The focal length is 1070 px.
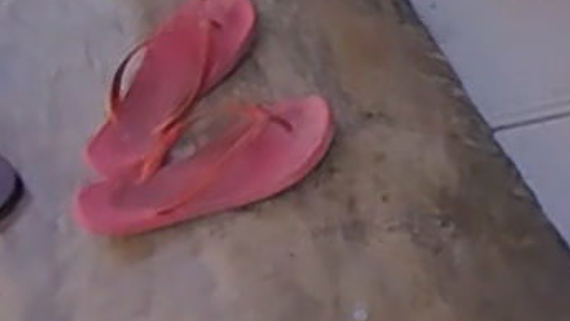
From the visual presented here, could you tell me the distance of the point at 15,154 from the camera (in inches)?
42.02

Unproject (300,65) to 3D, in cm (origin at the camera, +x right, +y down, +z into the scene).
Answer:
(1.6, -9.7, 109.4)

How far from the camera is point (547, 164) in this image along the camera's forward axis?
115.1 centimetres

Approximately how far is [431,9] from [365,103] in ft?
1.079

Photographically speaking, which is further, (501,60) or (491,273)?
(501,60)

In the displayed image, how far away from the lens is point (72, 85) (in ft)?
3.772

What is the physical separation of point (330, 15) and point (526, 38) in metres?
0.297

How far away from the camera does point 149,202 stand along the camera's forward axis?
99.8 centimetres

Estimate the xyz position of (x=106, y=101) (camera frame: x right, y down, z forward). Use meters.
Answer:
(-0.181, -0.060, 1.094)

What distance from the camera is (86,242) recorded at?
1020 millimetres

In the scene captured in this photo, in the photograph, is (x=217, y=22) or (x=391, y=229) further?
(x=217, y=22)

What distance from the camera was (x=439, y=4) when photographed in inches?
53.15

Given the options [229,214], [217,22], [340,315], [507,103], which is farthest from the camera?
[507,103]

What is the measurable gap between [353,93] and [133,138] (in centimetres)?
22.1

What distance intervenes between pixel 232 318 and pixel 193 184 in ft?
0.480

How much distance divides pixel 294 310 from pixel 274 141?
0.557ft

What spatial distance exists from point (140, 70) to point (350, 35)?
0.734 feet

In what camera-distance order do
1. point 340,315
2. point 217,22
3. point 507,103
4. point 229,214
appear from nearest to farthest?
point 340,315
point 229,214
point 217,22
point 507,103

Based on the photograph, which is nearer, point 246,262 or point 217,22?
point 246,262

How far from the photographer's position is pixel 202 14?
1.107 meters

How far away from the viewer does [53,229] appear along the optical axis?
1.047m

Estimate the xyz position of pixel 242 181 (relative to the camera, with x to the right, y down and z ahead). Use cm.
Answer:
(-3.8, 1.9, 96.6)

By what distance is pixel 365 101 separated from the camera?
1056mm
